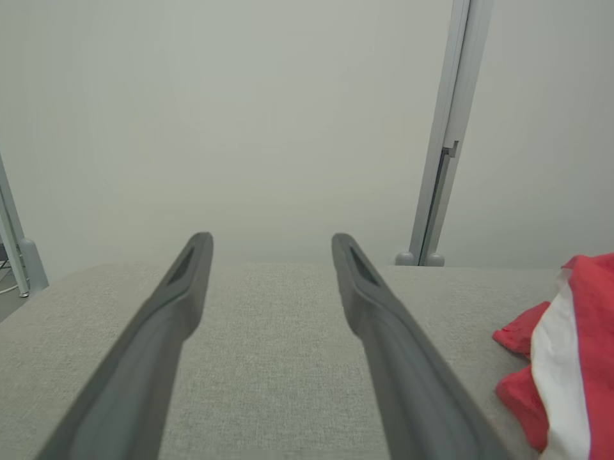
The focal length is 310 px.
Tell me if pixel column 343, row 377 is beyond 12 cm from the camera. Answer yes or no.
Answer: yes
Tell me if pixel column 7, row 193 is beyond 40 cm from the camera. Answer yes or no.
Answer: yes
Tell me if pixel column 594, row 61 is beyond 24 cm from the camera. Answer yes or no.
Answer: yes
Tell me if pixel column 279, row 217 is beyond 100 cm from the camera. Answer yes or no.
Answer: no
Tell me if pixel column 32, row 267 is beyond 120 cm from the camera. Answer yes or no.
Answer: no
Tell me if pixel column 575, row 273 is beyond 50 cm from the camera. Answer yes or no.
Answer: no
